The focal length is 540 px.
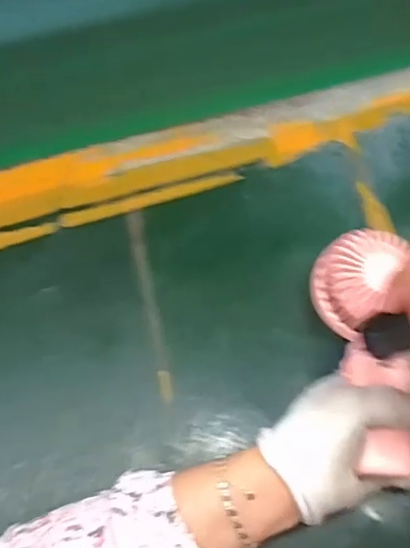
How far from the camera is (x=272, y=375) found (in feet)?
1.435

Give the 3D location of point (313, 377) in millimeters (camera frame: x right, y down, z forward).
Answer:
(88, 83, 430)

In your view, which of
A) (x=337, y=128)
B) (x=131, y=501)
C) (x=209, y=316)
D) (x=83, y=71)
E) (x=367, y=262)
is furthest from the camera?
(x=83, y=71)

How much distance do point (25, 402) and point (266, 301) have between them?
0.217 meters

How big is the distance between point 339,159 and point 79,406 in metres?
0.317

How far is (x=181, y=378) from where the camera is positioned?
0.444 metres

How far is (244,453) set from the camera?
358 millimetres

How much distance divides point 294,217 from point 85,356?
218 mm

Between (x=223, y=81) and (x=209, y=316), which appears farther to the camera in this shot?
(x=223, y=81)

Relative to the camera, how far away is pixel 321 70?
2.196ft

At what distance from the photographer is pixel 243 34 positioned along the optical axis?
0.683 metres

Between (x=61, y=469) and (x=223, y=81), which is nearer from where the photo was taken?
(x=61, y=469)

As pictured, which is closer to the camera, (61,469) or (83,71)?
(61,469)

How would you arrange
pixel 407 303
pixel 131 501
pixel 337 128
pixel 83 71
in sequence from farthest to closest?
1. pixel 83 71
2. pixel 337 128
3. pixel 131 501
4. pixel 407 303

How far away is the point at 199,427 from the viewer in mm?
427

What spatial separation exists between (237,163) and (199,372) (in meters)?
0.201

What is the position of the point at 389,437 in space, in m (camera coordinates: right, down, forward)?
(0.128, 0.114, 0.367)

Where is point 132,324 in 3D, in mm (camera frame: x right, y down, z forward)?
(-61, 43, 469)

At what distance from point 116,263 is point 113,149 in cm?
11.9

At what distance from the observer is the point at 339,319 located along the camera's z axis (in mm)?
407

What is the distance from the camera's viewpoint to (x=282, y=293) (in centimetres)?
45.8

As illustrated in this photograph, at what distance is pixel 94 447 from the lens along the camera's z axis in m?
0.438

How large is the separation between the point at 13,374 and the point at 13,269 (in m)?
0.093
